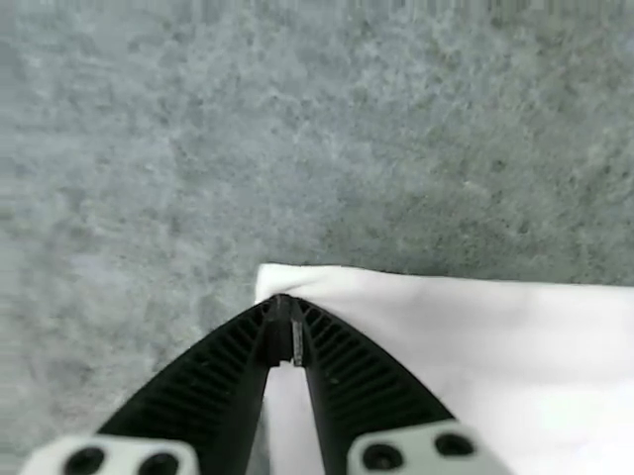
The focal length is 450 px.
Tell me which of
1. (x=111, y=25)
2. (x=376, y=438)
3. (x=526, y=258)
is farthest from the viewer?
(x=526, y=258)

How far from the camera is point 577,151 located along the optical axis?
11.2 centimetres

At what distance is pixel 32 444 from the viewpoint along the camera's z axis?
0.124m

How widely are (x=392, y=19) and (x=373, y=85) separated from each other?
1.4 centimetres

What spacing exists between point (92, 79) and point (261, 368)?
7.5cm

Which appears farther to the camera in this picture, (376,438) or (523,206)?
(523,206)

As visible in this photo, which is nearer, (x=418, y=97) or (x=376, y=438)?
(x=376, y=438)

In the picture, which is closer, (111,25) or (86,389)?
(111,25)

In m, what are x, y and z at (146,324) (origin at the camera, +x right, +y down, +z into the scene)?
(-0.041, 0.024, 0.117)

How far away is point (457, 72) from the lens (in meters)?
0.105

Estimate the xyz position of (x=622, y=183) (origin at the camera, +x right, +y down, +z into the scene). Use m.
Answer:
(0.081, -0.012, 0.116)

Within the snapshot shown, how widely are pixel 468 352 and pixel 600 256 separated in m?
0.043

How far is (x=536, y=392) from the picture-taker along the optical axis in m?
0.128

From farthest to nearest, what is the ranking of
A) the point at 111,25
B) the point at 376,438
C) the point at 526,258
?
1. the point at 526,258
2. the point at 111,25
3. the point at 376,438

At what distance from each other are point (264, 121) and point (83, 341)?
0.074 metres

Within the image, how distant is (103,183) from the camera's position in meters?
0.107

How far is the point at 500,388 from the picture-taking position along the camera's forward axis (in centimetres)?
12.7

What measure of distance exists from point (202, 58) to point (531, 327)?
0.108m

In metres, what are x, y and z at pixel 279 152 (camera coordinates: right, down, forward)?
(-0.006, -0.019, 0.108)

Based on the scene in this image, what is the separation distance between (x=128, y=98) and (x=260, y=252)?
0.154ft

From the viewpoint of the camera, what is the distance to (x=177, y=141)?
0.105m

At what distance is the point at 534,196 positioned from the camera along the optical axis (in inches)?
4.51

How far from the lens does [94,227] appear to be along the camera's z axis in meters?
0.109
